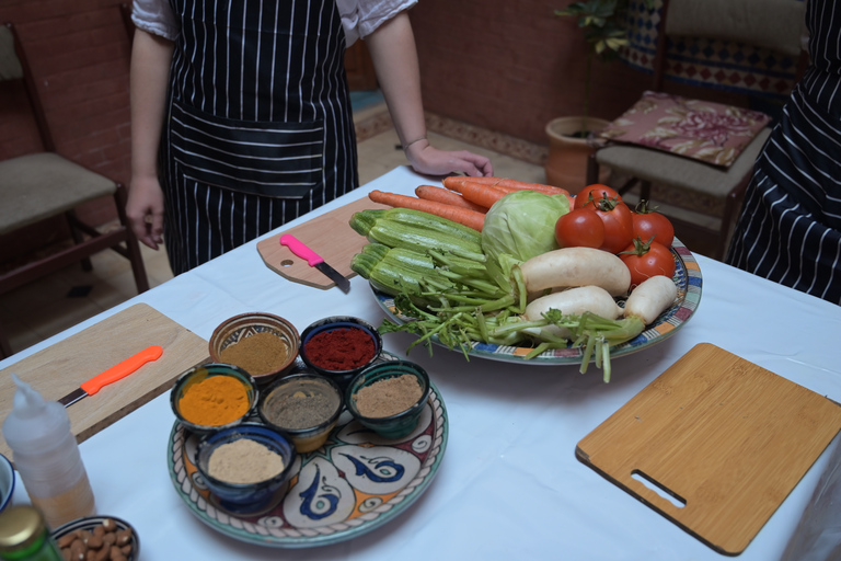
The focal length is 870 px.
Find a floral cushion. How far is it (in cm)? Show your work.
Location: (687, 127)
Endpoints: (608, 125), (761, 129)
Apparent span = √((761 − 608)² + (129 − 125)²) = 153 px
Physical span ≈ 40.0 cm
Depth = focal length × physical span ÷ apparent span = 870 × 40.0 ÷ 153 = 227.5 cm
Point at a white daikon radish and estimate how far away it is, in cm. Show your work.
Location: (576, 271)
Endpoints: (520, 268), (630, 272)
Apparent span = √((630 − 520)² + (272 − 268)²) = 110 px
Physical span ≈ 13.2 cm
Depth = focal length × physical span ÷ apparent span = 870 × 13.2 ÷ 110 = 104.4 cm
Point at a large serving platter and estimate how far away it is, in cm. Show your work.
Location: (571, 353)
Endpoints: (393, 320), (699, 300)
Apparent span = √((699 − 393)² + (320 − 300)²) = 307 px
Physical span ≈ 36.8 cm
Depth = focal length × physical span ÷ apparent span = 870 × 36.8 ÷ 307 = 104.3 cm
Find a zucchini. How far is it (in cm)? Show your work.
Location: (413, 222)
Endpoints: (350, 217), (481, 233)
Apparent span = √((481 − 350)² + (233 − 217)²) = 132 px
Physical span ≈ 18.1 cm
Depth = focal length × physical span ÷ apparent span = 870 × 18.1 ÷ 132 = 119.3 cm
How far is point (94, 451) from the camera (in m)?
0.99
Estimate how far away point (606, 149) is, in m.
2.28
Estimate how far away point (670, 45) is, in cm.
255.4
